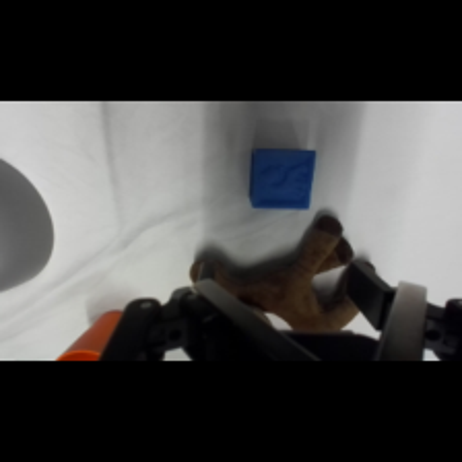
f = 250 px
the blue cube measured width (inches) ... 2.4
